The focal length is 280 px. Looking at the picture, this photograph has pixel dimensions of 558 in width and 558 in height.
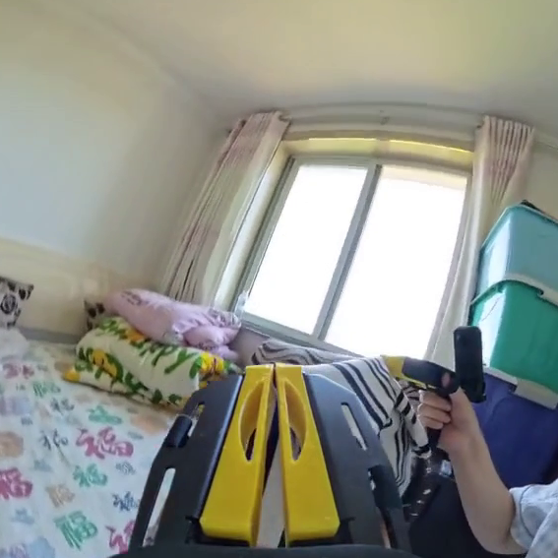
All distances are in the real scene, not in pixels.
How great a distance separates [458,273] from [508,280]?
68.9 centimetres

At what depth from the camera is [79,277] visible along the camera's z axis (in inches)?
84.78

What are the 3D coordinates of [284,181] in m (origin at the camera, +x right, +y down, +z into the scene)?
(0.064, -1.033, 2.910)

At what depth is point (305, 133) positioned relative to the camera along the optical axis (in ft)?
9.12

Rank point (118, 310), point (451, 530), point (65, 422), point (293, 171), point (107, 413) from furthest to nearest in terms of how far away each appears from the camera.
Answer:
1. point (293, 171)
2. point (118, 310)
3. point (107, 413)
4. point (65, 422)
5. point (451, 530)

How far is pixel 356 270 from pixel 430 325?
722 millimetres

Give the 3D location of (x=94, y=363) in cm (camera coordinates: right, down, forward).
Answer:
(-118.5, 46.9, 147.8)

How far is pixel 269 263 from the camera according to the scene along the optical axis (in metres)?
2.66

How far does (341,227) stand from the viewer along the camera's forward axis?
2.44 meters

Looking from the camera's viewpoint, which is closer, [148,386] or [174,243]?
[148,386]

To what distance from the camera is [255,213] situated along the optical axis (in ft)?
8.89

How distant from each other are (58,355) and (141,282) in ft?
4.09

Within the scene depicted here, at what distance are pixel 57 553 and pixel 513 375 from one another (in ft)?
4.96

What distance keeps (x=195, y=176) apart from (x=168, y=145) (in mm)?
489

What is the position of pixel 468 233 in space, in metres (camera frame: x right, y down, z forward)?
(1.214, -0.367, 1.587)

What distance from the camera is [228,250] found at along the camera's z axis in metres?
2.49

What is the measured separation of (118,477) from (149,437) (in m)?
0.38

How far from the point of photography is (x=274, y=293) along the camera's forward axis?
8.267 feet

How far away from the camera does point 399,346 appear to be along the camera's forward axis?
1819 mm

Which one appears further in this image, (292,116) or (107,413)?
(292,116)

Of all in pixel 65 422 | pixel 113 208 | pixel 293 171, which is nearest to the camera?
pixel 65 422

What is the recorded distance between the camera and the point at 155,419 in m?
1.28
